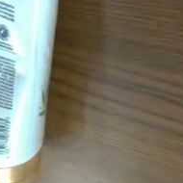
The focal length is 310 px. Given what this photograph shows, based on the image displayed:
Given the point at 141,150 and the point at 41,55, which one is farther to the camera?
the point at 141,150

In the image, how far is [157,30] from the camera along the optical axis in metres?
0.14

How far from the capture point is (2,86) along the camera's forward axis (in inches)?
6.54

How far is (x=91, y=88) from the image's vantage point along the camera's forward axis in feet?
0.59

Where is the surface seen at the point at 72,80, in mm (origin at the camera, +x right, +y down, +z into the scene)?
(-11, -7, 185)

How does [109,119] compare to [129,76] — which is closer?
[129,76]

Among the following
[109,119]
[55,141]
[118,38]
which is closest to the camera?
[118,38]

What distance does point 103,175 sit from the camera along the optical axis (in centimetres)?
22.0

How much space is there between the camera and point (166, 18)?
0.13 m

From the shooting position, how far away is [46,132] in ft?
0.75

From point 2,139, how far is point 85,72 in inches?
2.36

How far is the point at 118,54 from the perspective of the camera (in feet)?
0.52

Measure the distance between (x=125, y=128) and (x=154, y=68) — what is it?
4.8 centimetres

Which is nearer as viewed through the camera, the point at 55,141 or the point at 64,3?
the point at 64,3

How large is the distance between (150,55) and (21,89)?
0.07 m

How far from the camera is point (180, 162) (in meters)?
0.17

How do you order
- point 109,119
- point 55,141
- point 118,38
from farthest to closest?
point 55,141
point 109,119
point 118,38

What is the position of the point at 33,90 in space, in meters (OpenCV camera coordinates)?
(-0.030, -0.001, 0.167)

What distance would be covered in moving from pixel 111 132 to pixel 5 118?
6.2 centimetres

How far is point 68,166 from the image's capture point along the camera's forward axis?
0.777 feet

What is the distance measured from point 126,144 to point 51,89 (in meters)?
0.06

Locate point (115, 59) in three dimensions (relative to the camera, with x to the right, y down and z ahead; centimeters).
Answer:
(1.3, -1.7, 15.9)

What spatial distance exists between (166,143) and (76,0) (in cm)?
9.0
